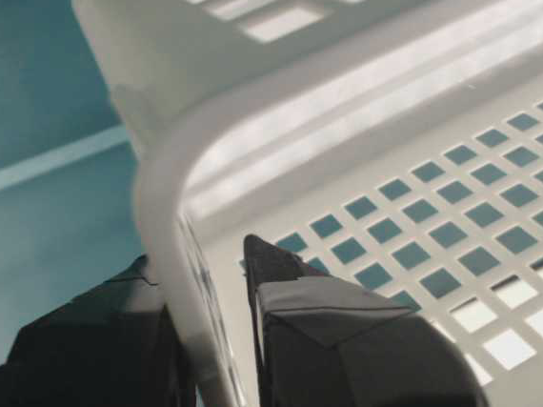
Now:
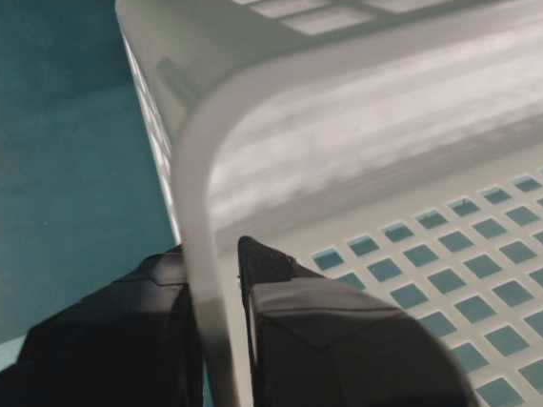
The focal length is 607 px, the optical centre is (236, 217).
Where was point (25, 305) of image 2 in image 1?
[21, 146]
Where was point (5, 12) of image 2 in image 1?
out of view
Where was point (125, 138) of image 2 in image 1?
[63, 50]
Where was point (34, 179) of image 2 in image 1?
[18, 74]
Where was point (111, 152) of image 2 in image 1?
[57, 58]
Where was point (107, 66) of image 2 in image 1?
[49, 12]
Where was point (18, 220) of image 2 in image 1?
[12, 97]
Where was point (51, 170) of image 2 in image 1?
[27, 69]
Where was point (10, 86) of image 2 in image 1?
[2, 25]
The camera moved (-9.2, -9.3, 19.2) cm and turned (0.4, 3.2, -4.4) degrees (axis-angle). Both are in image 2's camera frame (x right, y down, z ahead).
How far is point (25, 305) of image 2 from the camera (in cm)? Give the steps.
Match in image 1: (21, 146)
Lens distortion: small
With the camera's turn undone = (21, 146) rotated by (-0.4, -3.2, 4.4) degrees = (-12, 131)
Parallax in y = 131 − 305 = -174 px
Pixels from centre = 131 − 217 = -86 px
Depth = (focal length × move down − pixels from centre × move ahead) ÷ parallax = (607 × (-9.3) − (-86) × 19.2) ÷ (-174) = (-5645.1 − (-1651.2)) ÷ (-174) = -3993.9 ÷ (-174) = 23.0 cm
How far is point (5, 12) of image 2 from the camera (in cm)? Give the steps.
Match in image 1: out of view, so can't triangulate
Depth by eye ≈ 18.6 cm
